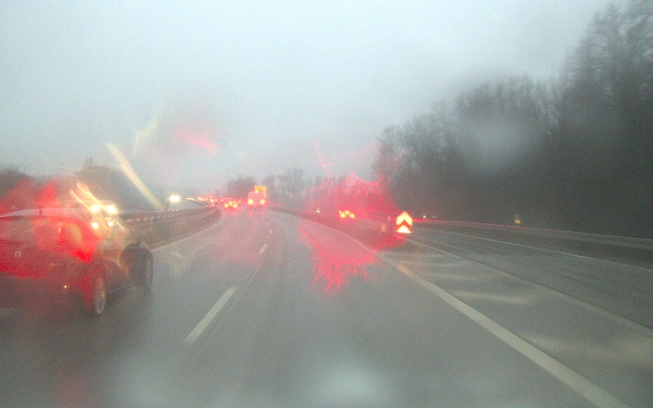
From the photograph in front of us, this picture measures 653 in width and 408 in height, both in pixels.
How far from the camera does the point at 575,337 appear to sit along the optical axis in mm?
6545

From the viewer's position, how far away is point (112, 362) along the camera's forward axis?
18.0ft

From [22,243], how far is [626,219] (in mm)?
25258

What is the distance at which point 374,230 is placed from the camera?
69.4ft

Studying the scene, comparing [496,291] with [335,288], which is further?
[335,288]

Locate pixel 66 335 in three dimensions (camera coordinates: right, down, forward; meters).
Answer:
(-2.76, 1.33, 6.11)

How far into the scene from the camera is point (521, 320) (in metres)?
7.33

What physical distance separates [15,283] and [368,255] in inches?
626

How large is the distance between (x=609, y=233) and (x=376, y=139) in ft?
45.8

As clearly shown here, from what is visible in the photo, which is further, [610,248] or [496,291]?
[610,248]

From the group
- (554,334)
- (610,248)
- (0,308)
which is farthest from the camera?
(610,248)

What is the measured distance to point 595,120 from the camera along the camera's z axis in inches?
1314

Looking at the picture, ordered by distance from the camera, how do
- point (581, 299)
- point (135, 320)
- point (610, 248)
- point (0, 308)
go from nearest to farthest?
point (0, 308), point (135, 320), point (581, 299), point (610, 248)

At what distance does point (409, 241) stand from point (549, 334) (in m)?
14.4

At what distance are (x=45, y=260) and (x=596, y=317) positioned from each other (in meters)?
6.99

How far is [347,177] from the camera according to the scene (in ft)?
69.4

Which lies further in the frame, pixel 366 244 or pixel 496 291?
pixel 366 244

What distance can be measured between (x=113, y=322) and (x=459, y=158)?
15.8 m

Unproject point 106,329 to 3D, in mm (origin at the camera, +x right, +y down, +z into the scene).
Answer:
(-2612, 1423, 6834)

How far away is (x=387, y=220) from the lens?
69.4 ft

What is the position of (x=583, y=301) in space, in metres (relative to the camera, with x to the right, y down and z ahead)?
(4.11, 1.49, 9.15)

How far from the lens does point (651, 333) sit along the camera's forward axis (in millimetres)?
6841

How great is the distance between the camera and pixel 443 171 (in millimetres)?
20920
